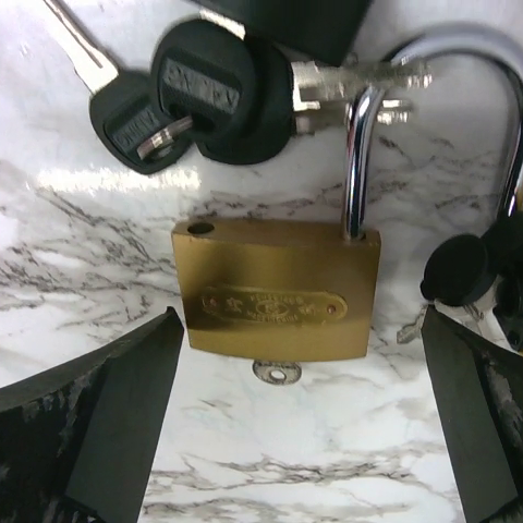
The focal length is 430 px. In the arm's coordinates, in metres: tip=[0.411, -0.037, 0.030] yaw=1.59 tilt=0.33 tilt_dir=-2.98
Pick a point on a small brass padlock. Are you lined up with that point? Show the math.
Small brass padlock: at (275, 289)
Spot straight below the gripper: (300, 320)
Offset right in the image ~ -0.008 m
Offset up in the image ~ 0.015 m
Image right, in the arm's axes = (cos(yaw), sin(yaw)) = (cos(1.59), sin(1.59)) = (-0.019, 1.000)
Image up, in the arm's axes = (-sin(yaw), cos(yaw)) = (-1.000, -0.019)
Move = offset right * image right + offset up * image up = -0.008 * (-0.019, 1.000) + 0.015 * (-1.000, -0.019) = (-0.015, -0.008) m
Target = tip + move = (0.411, -0.037) + (-0.015, -0.008) = (0.396, -0.045) m
Length of the move = sqrt((-0.015)**2 + (-0.008)**2) = 0.017 m
Lined up (within 0.02 m)? 0.017 < 0.02, so yes
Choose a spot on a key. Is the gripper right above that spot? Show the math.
Key: at (124, 119)
Spot straight below the gripper: (300, 320)
Offset right in the image ~ -0.049 m
Offset up in the image ~ 0.067 m
Image right, in the arm's axes = (cos(yaw), sin(yaw)) = (cos(1.59), sin(1.59)) = (-0.019, 1.000)
Image up, in the arm's axes = (-sin(yaw), cos(yaw)) = (-1.000, -0.019)
Move = offset right * image right + offset up * image up = -0.049 * (-0.019, 1.000) + 0.067 * (-1.000, -0.019) = (-0.066, -0.050) m
Target = tip + move = (0.411, -0.037) + (-0.066, -0.050) = (0.345, -0.087) m
Length of the move = sqrt((-0.066)**2 + (-0.050)**2) = 0.083 m
Lined up (within 0.02 m)? 0.083 >= 0.02, so no
